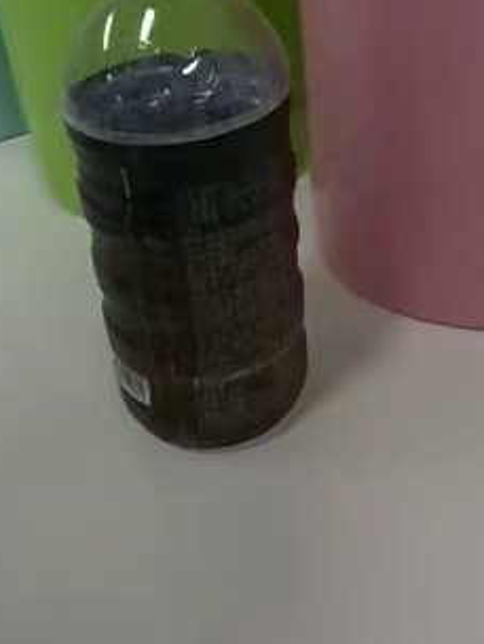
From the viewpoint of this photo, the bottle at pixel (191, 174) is 0.225 m away.
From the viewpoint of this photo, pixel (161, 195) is 0.229 m away.
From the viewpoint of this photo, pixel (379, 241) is 0.330 m away.
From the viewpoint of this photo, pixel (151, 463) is 0.291 m away.
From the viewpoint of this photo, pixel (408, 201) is 0.308 m away.
